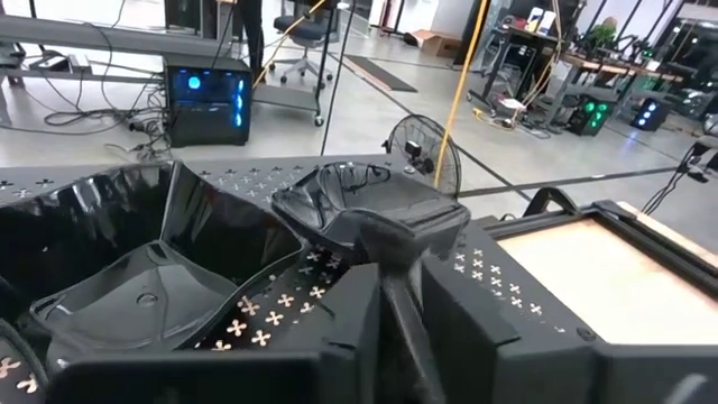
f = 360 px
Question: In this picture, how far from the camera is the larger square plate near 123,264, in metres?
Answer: approx. 0.15 m

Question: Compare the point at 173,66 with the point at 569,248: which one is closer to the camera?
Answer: the point at 569,248

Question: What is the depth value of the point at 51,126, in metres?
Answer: approx. 2.01 m

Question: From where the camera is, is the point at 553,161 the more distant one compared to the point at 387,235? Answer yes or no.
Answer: yes

